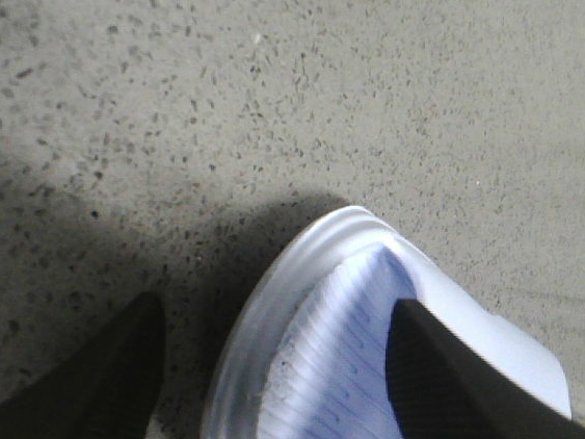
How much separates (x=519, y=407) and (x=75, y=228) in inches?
3.68

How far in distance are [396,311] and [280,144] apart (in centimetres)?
7.1

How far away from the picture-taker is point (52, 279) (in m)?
0.113

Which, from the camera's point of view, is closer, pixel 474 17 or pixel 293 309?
pixel 293 309

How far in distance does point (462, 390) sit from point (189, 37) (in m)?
0.105

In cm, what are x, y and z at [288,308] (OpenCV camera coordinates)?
(-0.1, 2.2, 12.7)

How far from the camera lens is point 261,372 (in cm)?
12.1

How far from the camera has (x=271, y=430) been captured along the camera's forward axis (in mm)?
133

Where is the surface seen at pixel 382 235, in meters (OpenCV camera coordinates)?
(0.028, 0.005, 0.159)

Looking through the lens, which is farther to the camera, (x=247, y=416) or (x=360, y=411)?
(x=360, y=411)

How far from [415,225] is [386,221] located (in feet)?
0.071

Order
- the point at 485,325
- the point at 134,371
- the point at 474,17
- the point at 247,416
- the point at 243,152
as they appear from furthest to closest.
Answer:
1. the point at 474,17
2. the point at 485,325
3. the point at 243,152
4. the point at 247,416
5. the point at 134,371

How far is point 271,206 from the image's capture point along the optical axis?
159 mm

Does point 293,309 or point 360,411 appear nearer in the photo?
point 293,309

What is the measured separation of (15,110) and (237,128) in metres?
0.059

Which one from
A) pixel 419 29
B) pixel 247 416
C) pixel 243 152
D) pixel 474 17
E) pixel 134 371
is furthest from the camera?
pixel 474 17

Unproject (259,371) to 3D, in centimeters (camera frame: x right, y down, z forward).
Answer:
(-0.8, 3.5, 12.1)

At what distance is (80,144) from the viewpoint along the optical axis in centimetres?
11.5

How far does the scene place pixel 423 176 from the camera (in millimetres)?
222

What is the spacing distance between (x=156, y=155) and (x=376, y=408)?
99 millimetres

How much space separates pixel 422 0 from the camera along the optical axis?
214 mm

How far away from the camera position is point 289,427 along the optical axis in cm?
13.9

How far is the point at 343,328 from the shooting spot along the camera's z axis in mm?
153
